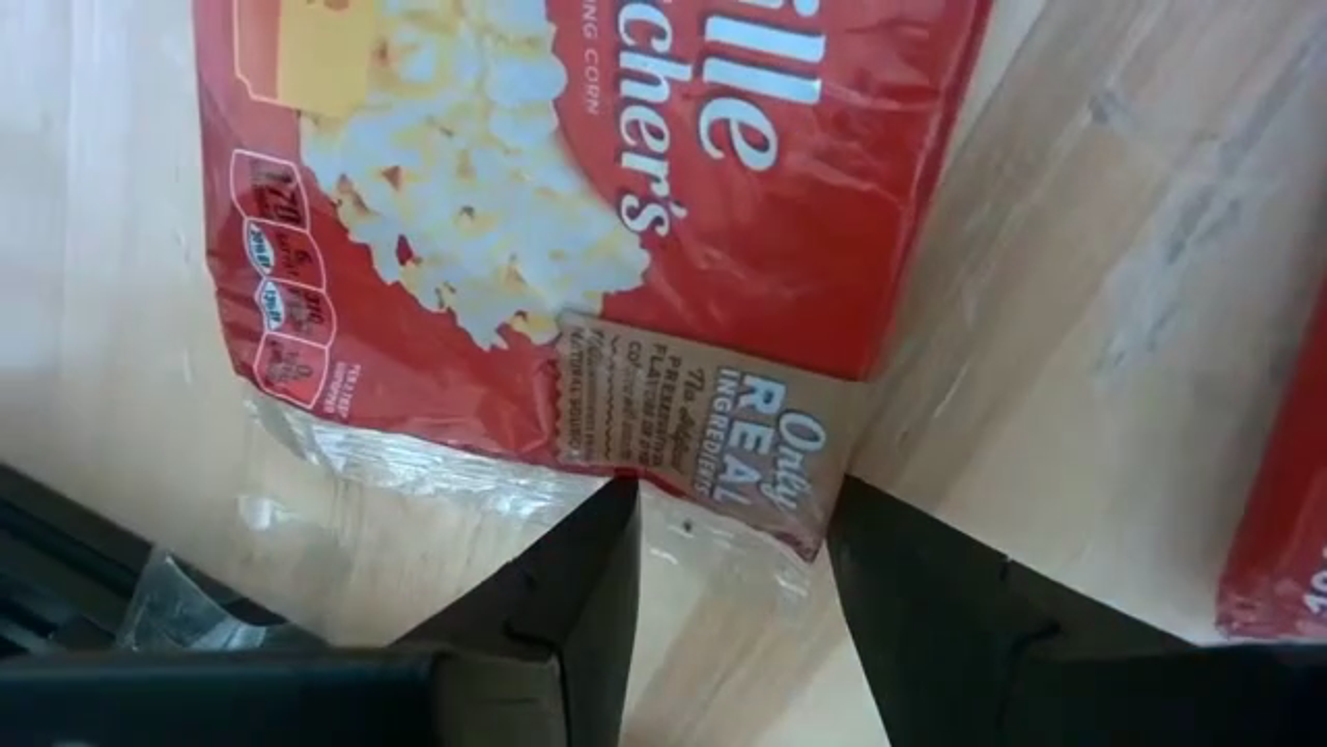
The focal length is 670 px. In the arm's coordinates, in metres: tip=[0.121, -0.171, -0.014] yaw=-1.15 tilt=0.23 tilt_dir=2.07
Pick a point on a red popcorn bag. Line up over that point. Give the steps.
Red popcorn bag: at (1274, 582)
Where the gripper would land: (730, 497)
Error right in the picture ≈ 0.072 m
Error up in the picture ≈ 0.000 m
Picture right, in the arm's axes = (cos(yaw), sin(yaw)) = (cos(-1.15), sin(-1.15)) = (0.408, -0.913)
Picture up, in the arm's axes = (-sin(yaw), cos(yaw)) = (0.913, 0.408)
Move = error right * picture right + error up * picture up = 0.072 * (0.408, -0.913) + 0.000 * (0.913, 0.408) = (0.029, -0.066) m
Goal = tip + move = (0.121, -0.171) + (0.029, -0.066) = (0.150, -0.237) m
Distance to move = sqrt(0.029^2 + (-0.066)^2) = 0.072 m
Already lined up (within 0.02 m)? 0.072 >= 0.02, so no
